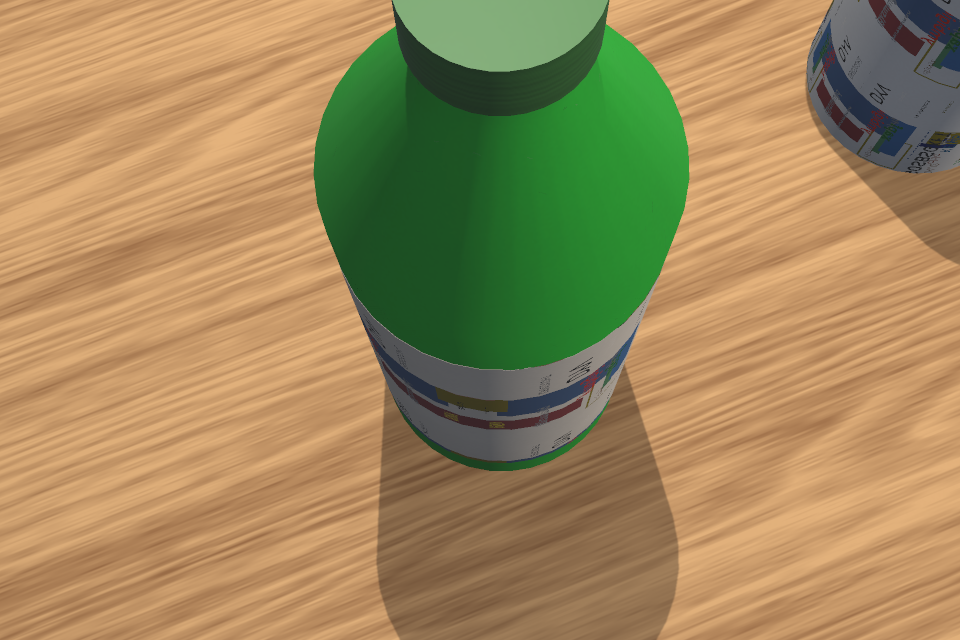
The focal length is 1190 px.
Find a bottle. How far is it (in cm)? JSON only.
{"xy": [501, 216], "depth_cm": 18.7}
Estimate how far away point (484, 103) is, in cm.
16.3
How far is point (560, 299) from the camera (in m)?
0.202
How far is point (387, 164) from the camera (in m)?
0.191
